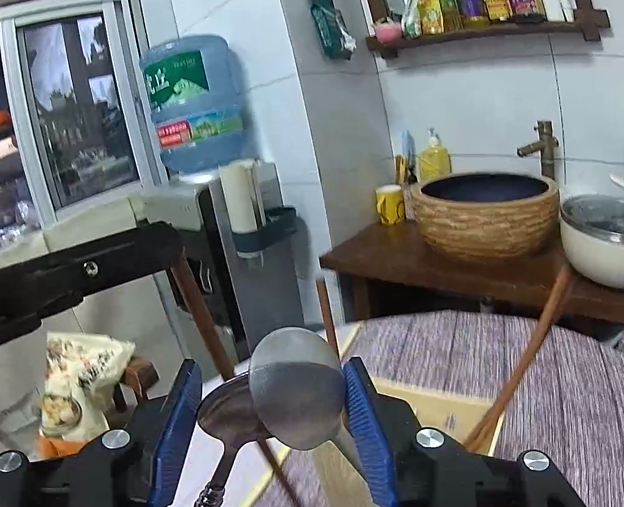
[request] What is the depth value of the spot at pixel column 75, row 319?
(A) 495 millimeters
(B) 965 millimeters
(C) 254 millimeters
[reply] B
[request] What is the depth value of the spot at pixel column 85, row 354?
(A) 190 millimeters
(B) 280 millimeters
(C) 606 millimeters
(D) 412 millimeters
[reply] C
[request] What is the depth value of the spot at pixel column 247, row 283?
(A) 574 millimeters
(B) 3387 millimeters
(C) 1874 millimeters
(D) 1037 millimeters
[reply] D
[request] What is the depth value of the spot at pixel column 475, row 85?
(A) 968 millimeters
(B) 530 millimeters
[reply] A
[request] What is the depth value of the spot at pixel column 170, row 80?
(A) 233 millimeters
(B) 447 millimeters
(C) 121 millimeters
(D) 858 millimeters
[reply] D
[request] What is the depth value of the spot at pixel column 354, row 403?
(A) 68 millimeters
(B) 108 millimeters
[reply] B
